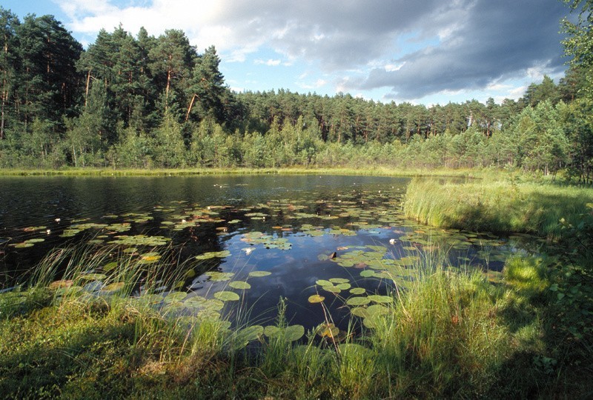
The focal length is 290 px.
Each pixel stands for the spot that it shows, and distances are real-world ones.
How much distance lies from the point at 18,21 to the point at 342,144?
6366 cm

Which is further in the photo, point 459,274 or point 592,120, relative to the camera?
point 592,120

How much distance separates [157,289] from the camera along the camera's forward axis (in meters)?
5.37

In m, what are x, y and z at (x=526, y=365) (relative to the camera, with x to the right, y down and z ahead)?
(2.41, 1.73, 3.00)

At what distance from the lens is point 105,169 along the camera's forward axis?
36.0m

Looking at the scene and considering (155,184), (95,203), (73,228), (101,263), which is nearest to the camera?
(101,263)

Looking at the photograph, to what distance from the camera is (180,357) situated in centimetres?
308

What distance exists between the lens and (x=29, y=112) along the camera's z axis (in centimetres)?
3947

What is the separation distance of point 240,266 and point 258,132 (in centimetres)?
6050

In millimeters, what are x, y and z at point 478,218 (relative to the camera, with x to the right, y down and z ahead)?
(6745, 701, 10641)

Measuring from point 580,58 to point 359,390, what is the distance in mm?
17512

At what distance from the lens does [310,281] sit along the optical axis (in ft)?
19.2

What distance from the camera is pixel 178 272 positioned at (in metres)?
6.38

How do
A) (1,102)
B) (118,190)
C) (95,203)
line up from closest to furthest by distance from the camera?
(95,203) < (118,190) < (1,102)

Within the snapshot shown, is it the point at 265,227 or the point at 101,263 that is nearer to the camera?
the point at 101,263

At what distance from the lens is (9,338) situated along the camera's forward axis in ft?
10.5

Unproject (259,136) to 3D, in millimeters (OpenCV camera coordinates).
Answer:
(-6690, -11555, 52344)

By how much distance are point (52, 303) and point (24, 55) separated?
5312cm

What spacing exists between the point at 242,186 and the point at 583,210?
21241 millimetres

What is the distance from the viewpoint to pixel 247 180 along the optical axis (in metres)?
31.7

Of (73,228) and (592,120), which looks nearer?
(73,228)

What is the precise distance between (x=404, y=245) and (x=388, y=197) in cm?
1153

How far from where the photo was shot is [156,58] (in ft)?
156
